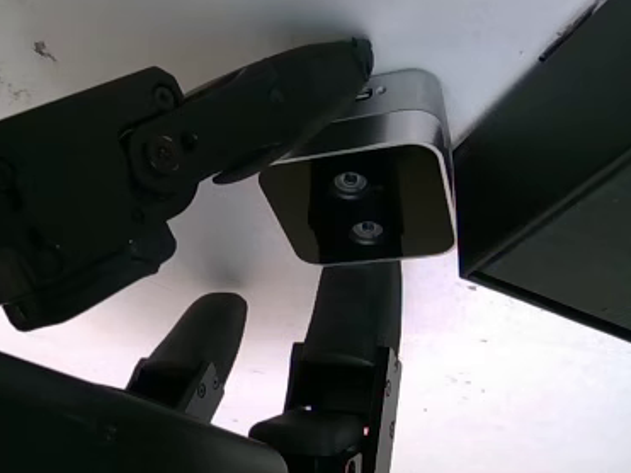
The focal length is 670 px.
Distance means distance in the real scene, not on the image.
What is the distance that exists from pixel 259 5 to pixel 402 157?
0.043 m

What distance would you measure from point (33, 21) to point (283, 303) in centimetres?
12.7

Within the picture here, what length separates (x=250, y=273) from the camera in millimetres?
223

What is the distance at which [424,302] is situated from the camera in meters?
0.227

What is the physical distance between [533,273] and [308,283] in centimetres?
9.7

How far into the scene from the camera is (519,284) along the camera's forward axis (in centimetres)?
14.4

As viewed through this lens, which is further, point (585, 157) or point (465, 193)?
point (465, 193)

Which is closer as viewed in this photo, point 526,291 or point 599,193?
point 599,193

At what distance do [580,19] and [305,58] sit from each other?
5.8 cm

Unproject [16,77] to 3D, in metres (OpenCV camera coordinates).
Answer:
(-0.073, -0.039, 0.159)

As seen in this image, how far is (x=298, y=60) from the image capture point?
0.114m

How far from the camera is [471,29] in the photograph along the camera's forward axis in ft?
0.464

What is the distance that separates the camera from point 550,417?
11.54 inches

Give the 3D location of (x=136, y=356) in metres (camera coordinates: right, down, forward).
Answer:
(-0.079, 0.053, 0.287)

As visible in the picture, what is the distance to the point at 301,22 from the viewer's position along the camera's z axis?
5.61 inches

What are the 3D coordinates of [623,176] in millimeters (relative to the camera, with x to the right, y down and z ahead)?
(50, -10, 115)

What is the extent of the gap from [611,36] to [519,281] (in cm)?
4.8

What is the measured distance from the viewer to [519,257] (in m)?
0.135

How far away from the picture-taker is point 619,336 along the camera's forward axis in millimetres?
157

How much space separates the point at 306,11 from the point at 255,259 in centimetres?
9.4

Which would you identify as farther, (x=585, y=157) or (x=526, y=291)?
(x=526, y=291)
